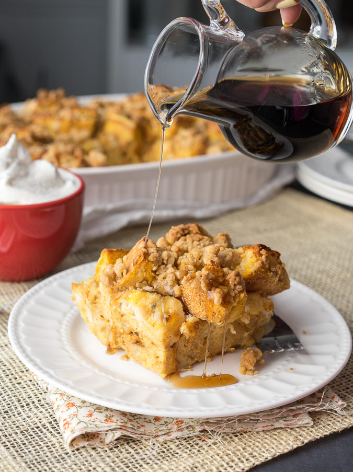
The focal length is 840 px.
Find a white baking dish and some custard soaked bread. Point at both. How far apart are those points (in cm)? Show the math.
White baking dish: pixel (173, 177), depth ≈ 78.3 cm
Custard soaked bread: pixel (180, 297), depth ≈ 50.3 cm
Offset in the image plane ≈ 9.1 cm
Depth offset = 78.3 − 50.3 = 28.0 cm
Straight-line distance = √(offset in the image plane² + depth offset²) = √(9.1² + 28.0²) = 29.4 cm
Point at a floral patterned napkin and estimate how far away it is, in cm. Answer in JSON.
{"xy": [164, 428], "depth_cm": 47.5}
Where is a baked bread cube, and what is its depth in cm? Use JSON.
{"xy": [262, 269], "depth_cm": 51.5}
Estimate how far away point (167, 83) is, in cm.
50.8
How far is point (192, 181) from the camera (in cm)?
79.6
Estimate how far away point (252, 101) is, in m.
0.502
